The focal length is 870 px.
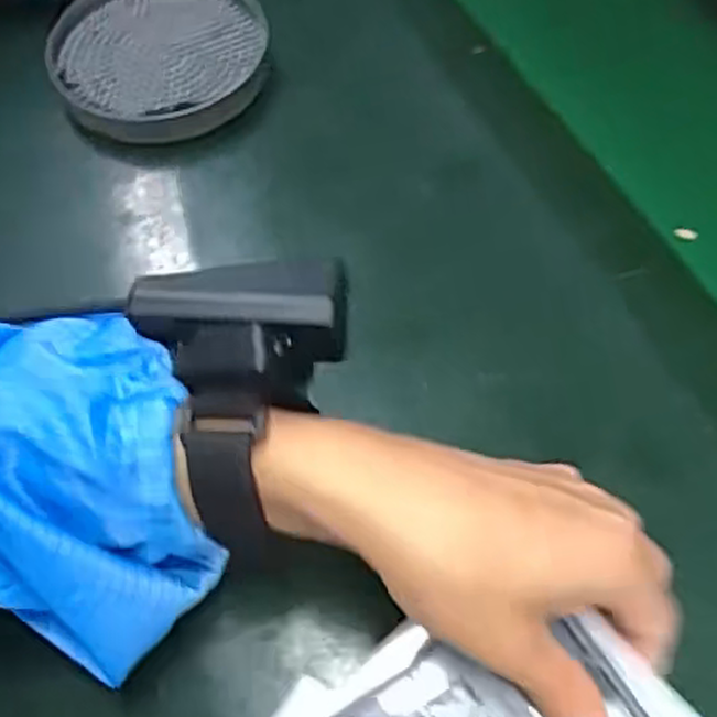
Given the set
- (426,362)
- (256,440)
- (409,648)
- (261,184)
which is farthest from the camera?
(261,184)

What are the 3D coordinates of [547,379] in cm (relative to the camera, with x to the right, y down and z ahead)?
(7.9, 0.9, 36.9)

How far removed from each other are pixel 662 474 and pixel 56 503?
23.0cm

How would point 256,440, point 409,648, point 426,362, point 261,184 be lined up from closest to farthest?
point 256,440 < point 409,648 < point 426,362 < point 261,184

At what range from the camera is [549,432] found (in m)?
0.359

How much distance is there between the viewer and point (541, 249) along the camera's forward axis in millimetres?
406

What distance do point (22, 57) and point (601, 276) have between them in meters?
0.336

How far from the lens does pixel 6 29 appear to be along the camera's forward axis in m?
0.479

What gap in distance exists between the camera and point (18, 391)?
0.264 meters

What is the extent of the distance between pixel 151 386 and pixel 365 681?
4.91 inches

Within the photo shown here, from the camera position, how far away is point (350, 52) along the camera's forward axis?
48.8cm

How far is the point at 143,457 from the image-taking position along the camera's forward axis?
26.5 centimetres

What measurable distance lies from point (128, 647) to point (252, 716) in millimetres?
56

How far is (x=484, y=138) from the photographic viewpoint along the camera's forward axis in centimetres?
45.1

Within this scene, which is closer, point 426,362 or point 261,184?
point 426,362

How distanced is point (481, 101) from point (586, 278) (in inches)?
4.96

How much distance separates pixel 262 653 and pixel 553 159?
27.0 cm

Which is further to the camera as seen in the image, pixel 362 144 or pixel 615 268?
pixel 362 144

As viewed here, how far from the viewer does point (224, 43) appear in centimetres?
47.6

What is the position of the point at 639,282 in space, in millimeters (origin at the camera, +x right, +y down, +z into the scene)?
(125, -34, 392)

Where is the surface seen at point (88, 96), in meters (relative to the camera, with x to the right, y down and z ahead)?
(-0.142, -0.138, 0.456)

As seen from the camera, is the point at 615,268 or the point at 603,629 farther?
the point at 615,268

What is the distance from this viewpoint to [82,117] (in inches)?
17.70
